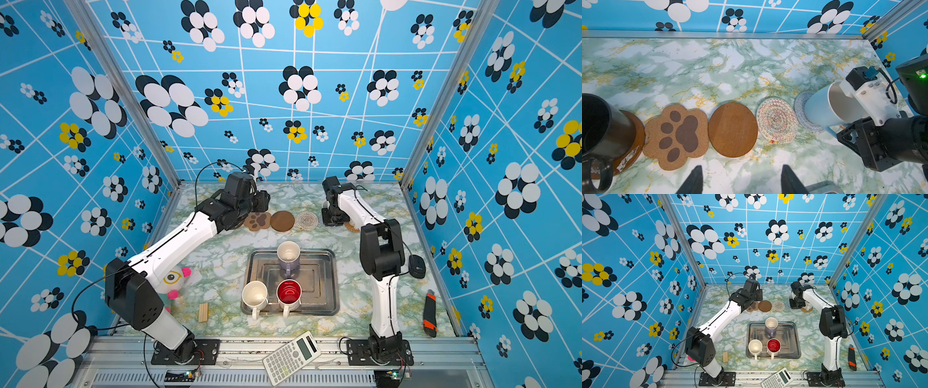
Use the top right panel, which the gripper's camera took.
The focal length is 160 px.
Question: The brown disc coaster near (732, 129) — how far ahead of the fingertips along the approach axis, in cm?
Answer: Roughly 20.2 centimetres ahead of the tips.

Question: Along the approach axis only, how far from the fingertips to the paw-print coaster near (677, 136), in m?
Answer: 0.175 metres in the pointing direction.

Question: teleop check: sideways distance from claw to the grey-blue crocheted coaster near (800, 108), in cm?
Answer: Looks like 15.9 centimetres to the right.

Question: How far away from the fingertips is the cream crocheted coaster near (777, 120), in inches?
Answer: 11.8 inches.

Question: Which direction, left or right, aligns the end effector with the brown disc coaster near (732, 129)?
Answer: Confirmed: left.

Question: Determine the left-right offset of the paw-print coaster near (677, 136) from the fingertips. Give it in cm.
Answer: It comes to 12.4 centimetres to the left.

